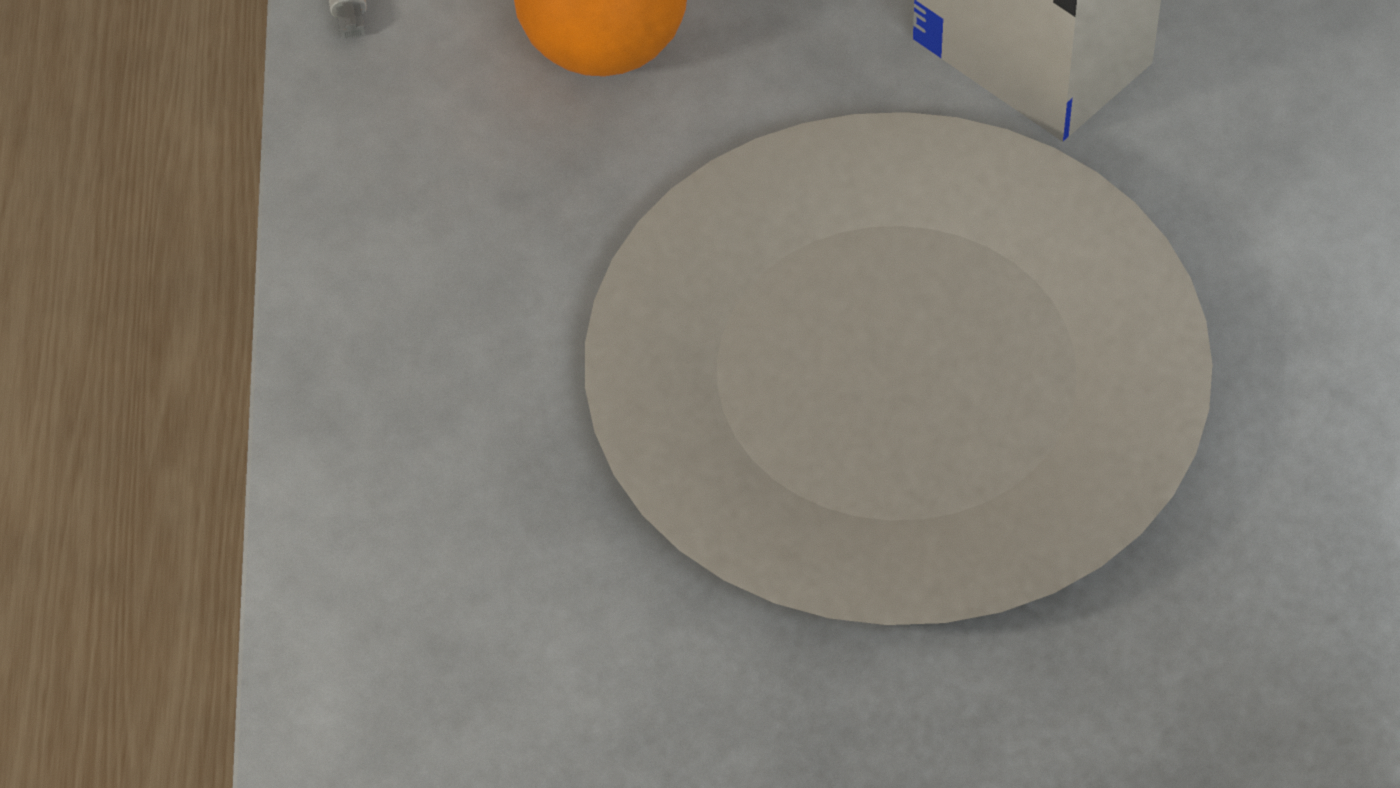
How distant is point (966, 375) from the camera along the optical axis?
51.86 inches

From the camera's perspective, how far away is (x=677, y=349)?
132.4 cm

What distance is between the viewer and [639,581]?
4.162ft

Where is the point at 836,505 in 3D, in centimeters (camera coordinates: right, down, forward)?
(5.7, 4.7, 128.2)

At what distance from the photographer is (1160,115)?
140.1 centimetres

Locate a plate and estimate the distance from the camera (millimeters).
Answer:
[898, 368], 1320 millimeters

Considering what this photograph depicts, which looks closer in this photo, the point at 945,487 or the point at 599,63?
the point at 945,487

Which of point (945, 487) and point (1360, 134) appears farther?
point (1360, 134)

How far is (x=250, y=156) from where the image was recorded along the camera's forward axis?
2.24m

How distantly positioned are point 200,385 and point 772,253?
0.86m

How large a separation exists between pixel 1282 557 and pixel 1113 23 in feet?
0.84

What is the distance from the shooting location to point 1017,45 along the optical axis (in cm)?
137.0

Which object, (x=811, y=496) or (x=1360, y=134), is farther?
(x=1360, y=134)

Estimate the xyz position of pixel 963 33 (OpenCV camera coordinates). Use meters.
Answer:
(0.120, -0.165, 1.396)

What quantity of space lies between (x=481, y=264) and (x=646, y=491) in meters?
0.15

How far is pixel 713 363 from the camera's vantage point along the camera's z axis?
52.15 inches

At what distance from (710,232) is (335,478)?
0.657 ft

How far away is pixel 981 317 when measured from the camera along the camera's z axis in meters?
1.33
